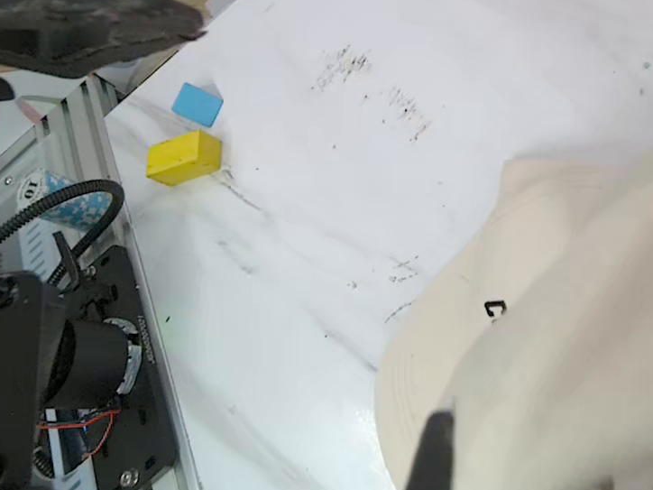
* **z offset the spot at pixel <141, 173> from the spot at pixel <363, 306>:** 17.3 centimeters
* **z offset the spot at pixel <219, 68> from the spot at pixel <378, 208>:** 14.2 centimeters
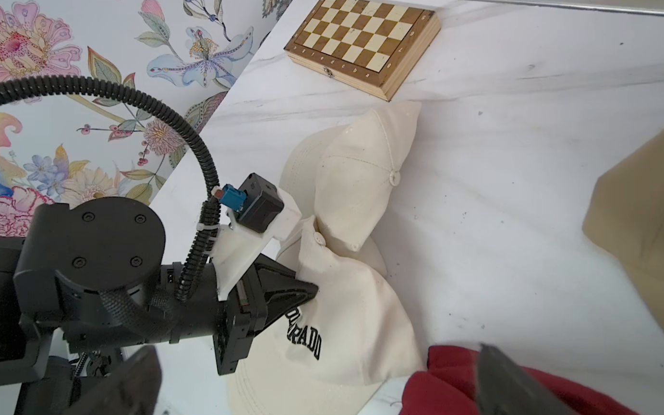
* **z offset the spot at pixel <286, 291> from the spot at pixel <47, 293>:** 13.2 centimeters
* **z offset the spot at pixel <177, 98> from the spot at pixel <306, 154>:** 18.3 centimeters
